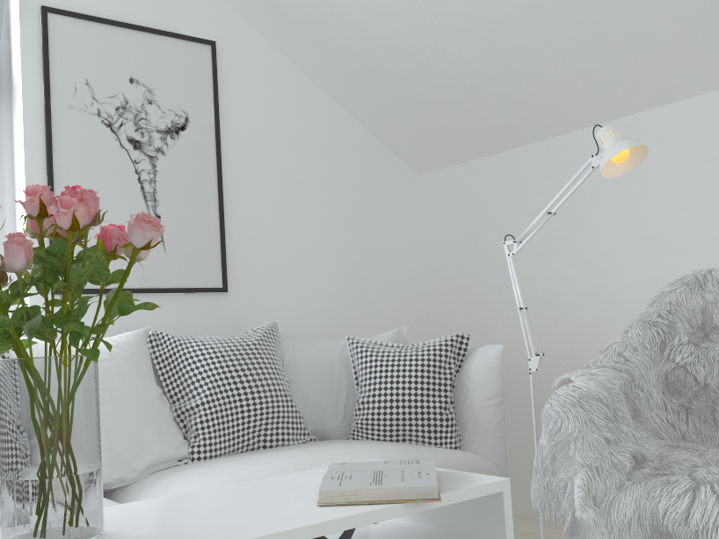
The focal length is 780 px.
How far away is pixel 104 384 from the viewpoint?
7.74 feet

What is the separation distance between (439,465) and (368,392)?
1.29 ft

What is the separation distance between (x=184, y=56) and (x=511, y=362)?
6.38ft

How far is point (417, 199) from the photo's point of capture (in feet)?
13.1

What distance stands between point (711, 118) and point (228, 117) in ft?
6.19

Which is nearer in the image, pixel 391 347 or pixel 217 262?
pixel 391 347

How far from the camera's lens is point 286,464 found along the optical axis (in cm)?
229

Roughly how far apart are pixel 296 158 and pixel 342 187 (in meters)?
0.28

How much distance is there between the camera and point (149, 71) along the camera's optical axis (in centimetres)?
313

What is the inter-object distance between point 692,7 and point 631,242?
896mm

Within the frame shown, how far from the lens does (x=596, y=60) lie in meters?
2.90

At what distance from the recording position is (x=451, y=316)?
3824mm

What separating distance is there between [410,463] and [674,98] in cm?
197

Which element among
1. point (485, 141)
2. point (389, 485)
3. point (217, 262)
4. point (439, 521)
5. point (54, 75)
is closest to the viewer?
point (389, 485)

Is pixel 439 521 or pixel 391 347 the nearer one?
pixel 439 521

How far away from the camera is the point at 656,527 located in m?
1.62

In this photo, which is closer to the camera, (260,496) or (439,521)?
(260,496)

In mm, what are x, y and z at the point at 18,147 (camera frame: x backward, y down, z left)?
(-2841, -450, 1251)

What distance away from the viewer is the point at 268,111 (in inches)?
137

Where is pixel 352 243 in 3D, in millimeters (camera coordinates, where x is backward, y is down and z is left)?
(-3701, -122, 32)

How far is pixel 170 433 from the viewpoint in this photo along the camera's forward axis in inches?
94.9

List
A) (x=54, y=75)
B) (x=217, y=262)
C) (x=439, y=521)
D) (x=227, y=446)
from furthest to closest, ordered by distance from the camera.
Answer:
1. (x=217, y=262)
2. (x=54, y=75)
3. (x=227, y=446)
4. (x=439, y=521)

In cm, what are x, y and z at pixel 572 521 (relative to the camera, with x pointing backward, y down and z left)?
(-171, 55, -47)
